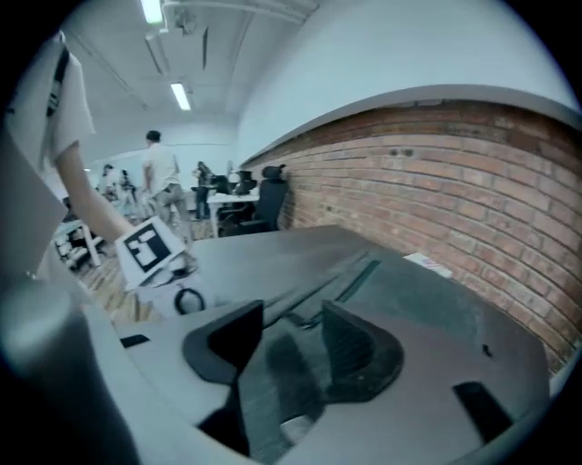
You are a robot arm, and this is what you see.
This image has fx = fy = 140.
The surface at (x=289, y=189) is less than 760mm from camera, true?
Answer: no
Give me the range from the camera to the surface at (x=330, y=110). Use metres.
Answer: 0.576m
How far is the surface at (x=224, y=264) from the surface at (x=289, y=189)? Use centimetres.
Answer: 114.6cm
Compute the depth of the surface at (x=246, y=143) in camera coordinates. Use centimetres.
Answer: 237.2cm
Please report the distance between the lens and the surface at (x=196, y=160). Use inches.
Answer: 128.4in
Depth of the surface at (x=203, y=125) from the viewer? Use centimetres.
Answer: 300.4cm
